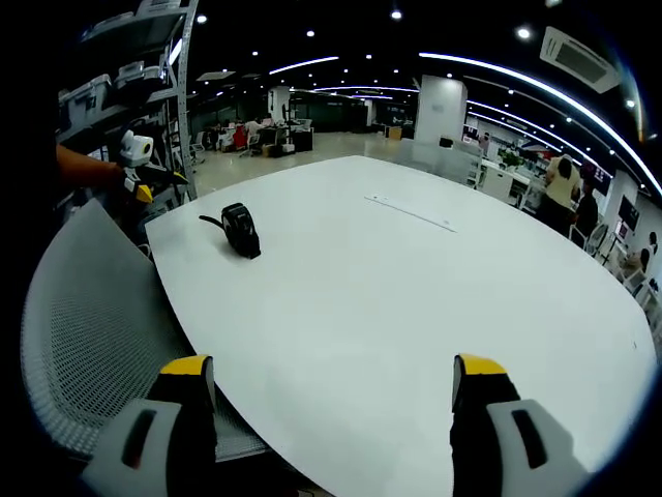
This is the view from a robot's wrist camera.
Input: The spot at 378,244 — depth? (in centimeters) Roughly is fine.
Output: 45 cm
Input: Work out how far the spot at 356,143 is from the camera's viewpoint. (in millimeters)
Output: 5263 mm
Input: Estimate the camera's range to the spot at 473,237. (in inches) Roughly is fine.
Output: 20 in
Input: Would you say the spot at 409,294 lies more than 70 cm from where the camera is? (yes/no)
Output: No
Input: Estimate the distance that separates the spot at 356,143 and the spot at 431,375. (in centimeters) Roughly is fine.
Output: 596 cm
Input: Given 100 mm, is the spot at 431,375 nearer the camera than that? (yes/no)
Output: No
